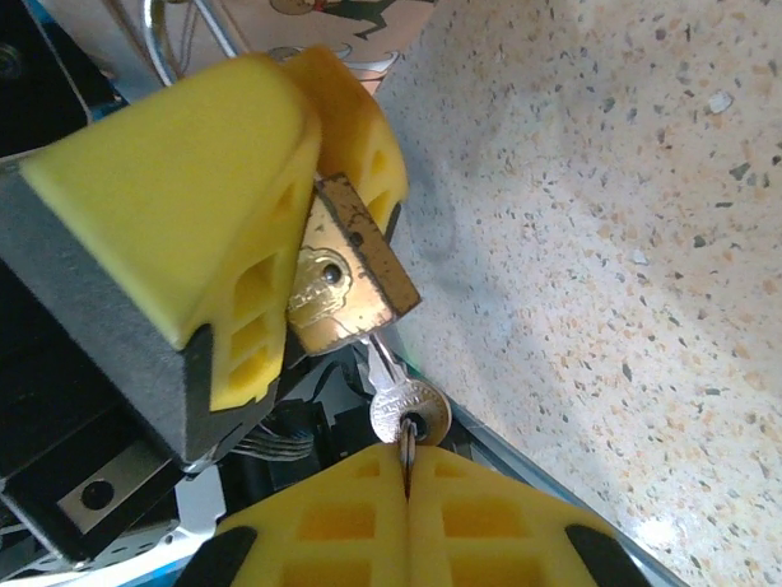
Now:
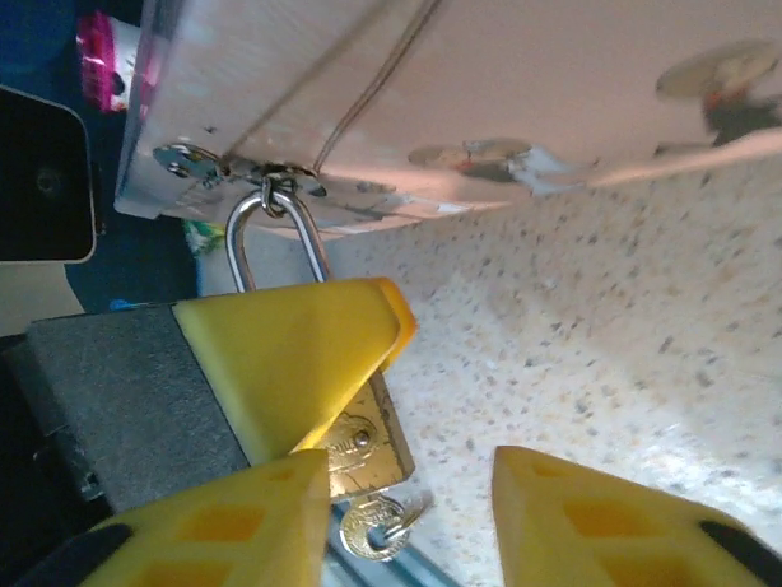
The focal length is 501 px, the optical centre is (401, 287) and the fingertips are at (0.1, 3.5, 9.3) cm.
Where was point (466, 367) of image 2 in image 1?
[605, 266]
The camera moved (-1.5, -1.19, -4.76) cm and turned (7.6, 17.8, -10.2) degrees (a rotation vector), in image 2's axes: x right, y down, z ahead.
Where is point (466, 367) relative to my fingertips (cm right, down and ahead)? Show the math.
Match in image 1: (605, 266)
Lens distortion: small
Without the rotation = (605, 266) rotated by (-7.6, -17.8, 10.2) degrees = (435, 353)
Shift in x = 435 − 466 = -31 px
Pixels from centre = 435 − 401 = 34 px
Depth = (focal length × move right − pixels from centre × move ahead) ÷ shift = (501 × (-1.5) − 34 × (-4.76)) ÷ (-31) = (-751.5 − (-161.84)) ÷ (-31) = -589.66 ÷ (-31) = 19.0 cm
Right of the camera = (x − centre x) × depth ÷ focal length = (466 − 401) × 19.0 ÷ 501 = 2.5 cm
Down from the camera = (y − centre y) × depth ÷ focal length = (367 − 287) × 19.0 ÷ 501 = 3.0 cm
From the fingertips = (right, down, depth) − fingertips = (2.5, 3.0, 19.0) − (0.1, 3.5, 9.3) = (2.4, -0.5, 9.7) cm
Is that point where the fingertips would close? no
